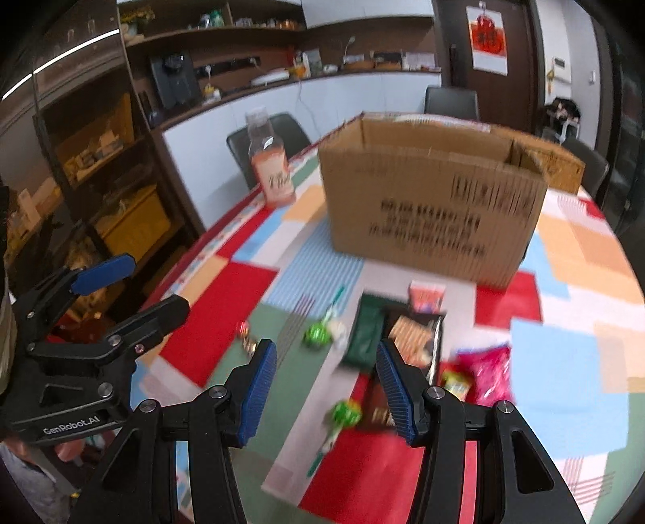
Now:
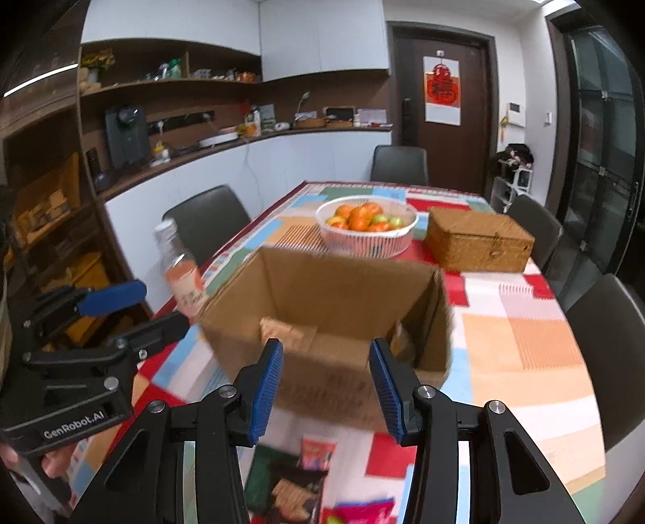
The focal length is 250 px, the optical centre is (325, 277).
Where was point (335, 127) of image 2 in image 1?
[384, 69]
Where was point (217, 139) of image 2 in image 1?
[269, 77]
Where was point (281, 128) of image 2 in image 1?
[330, 70]
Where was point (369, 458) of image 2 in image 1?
[476, 309]
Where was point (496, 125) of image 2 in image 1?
[543, 78]
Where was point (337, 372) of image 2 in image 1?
[465, 170]
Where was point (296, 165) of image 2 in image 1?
[348, 104]
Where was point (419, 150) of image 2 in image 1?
[469, 92]
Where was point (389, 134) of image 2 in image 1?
[439, 77]
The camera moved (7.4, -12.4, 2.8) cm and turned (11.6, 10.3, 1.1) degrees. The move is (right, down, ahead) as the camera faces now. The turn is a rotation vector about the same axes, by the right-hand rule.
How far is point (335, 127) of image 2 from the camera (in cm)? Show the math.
In image 1: (384, 69)
Lens distortion: too large to triangulate
Depth ≈ 172.6 cm
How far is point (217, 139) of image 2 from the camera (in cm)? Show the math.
In image 1: (269, 77)
Lens distortion: too large to triangulate
Depth ≈ 118.7 cm
